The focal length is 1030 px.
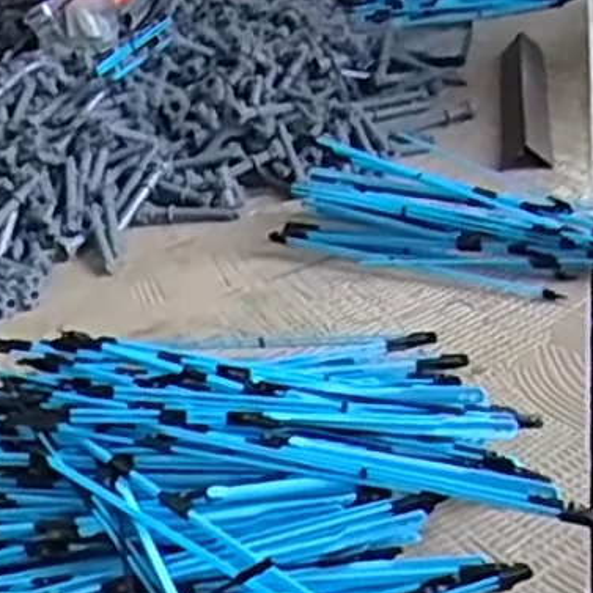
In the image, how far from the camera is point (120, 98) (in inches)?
41.29

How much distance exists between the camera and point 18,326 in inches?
32.95

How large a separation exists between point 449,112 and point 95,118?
35.2 cm

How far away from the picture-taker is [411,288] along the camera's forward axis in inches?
31.79

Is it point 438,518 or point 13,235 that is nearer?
point 438,518

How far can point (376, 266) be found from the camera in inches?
32.88

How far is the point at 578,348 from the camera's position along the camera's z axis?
0.704 meters

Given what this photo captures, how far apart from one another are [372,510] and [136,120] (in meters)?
0.602

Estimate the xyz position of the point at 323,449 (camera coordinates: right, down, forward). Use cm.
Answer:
(1.4, 8.3, 55.1)

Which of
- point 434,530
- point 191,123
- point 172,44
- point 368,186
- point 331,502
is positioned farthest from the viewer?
point 172,44

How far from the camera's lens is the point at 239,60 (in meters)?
1.072

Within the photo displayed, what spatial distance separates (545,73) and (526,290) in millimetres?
403

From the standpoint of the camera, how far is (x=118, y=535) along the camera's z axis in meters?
0.519

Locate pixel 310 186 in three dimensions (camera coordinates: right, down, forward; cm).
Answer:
(1.3, -9.6, 90.6)

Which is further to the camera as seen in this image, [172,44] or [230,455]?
[172,44]

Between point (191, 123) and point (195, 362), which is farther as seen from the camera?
point (191, 123)

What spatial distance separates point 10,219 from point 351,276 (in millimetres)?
330

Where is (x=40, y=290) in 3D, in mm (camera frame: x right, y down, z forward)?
(-214, -5, 868)

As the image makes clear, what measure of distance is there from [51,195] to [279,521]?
20.69 inches

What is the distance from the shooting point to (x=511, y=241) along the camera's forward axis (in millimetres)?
794

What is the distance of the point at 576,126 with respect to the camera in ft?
3.261

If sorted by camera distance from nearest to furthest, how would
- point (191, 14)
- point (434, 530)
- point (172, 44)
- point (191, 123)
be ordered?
point (434, 530), point (191, 123), point (172, 44), point (191, 14)

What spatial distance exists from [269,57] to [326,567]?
68.7cm
